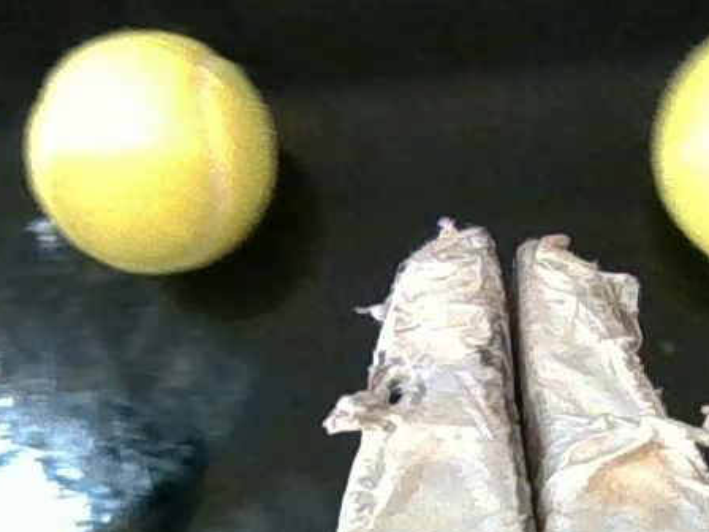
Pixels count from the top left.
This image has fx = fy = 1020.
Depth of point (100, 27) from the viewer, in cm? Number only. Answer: 36.3
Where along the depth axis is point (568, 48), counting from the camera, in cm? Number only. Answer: 32.5
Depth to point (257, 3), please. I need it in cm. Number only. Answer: 35.4
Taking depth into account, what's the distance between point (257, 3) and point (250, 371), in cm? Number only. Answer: 12.7
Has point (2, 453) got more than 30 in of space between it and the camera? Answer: No.
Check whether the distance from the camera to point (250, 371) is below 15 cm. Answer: No.
